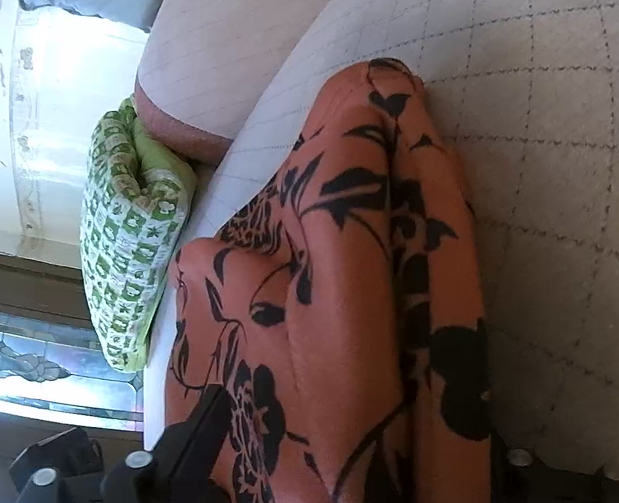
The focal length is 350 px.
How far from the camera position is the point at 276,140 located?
31.5 centimetres

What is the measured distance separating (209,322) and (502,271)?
5.69 inches

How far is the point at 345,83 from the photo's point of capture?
0.13m

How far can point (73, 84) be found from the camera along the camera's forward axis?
25.81 inches

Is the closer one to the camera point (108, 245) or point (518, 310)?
point (518, 310)

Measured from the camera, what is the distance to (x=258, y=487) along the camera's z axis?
0.10 metres

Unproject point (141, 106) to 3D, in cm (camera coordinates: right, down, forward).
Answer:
(-29.9, -26.7, 53.9)

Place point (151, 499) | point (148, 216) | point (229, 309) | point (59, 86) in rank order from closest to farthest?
point (151, 499), point (229, 309), point (148, 216), point (59, 86)

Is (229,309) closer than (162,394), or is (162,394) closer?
(229,309)

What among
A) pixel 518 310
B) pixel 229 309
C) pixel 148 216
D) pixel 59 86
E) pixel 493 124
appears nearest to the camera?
pixel 518 310

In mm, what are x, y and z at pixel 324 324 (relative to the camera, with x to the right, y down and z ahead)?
(3, 16, 77)

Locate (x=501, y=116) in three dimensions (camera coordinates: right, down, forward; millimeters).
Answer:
(73, -55, 114)

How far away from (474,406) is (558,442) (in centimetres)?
4.1

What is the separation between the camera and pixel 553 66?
94mm

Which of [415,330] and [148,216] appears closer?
[415,330]

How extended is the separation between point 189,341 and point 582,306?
195 millimetres

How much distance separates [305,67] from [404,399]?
0.32m

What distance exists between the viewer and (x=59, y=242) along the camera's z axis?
113.3cm

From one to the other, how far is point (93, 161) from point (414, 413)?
721mm

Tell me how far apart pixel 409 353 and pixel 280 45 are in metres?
0.45

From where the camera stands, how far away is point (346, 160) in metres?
0.09

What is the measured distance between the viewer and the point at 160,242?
0.54 m

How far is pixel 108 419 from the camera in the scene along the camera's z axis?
0.94m
